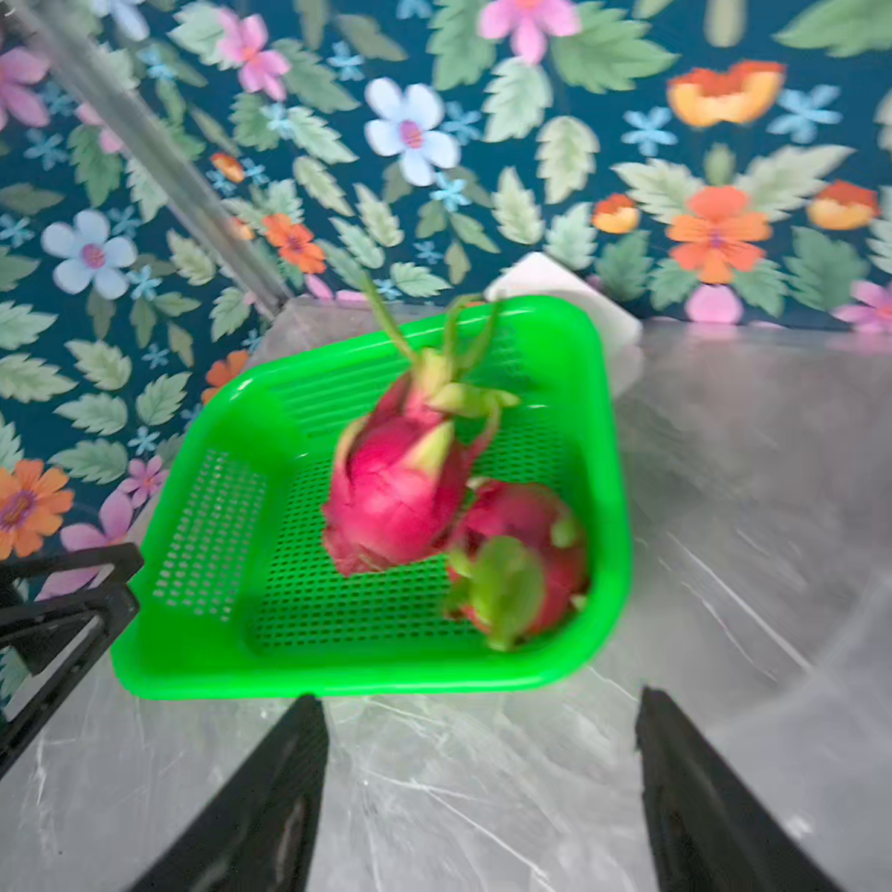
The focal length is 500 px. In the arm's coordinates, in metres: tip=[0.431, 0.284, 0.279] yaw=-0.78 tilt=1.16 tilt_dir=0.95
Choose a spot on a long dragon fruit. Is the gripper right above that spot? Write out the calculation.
Long dragon fruit: pixel (515, 543)
Where the gripper would land: (627, 813)
Gap right in the picture ≈ -0.021 m
Gap up in the picture ≈ 0.098 m
Picture right, in the arm's axes = (cos(yaw), sin(yaw)) = (cos(-0.78), sin(-0.78)) = (0.711, -0.703)
Picture up, in the arm's axes = (-sin(yaw), cos(yaw)) = (0.703, 0.711)
Move = gap right × picture right + gap up × picture up = -0.021 × (0.711, -0.703) + 0.098 × (0.703, 0.711) = (0.054, 0.084) m
Goal = tip + move = (0.431, 0.284) + (0.054, 0.084) = (0.485, 0.368) m
Distance to move = √(0.054² + 0.084²) = 0.100 m
Lined up (within 0.02 m)? 0.100 ≥ 0.02, so no
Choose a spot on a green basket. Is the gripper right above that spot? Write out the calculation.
Green basket: pixel (253, 624)
Where the gripper would land: (627, 813)
Gap right in the picture ≈ -0.298 m
Gap up in the picture ≈ 0.132 m
Picture right, in the arm's axes = (cos(yaw), sin(yaw)) = (cos(-0.78), sin(-0.78)) = (0.711, -0.703)
Picture up, in the arm's axes = (-sin(yaw), cos(yaw)) = (0.703, 0.711)
Move = gap right × picture right + gap up × picture up = -0.298 × (0.711, -0.703) + 0.132 × (0.703, 0.711) = (-0.119, 0.303) m
Goal = tip + move = (0.431, 0.284) + (-0.119, 0.303) = (0.312, 0.587) m
Distance to move = √((-0.119)² + 0.303²) = 0.326 m
Lined up (within 0.02 m)? 0.326 ≥ 0.02, so no
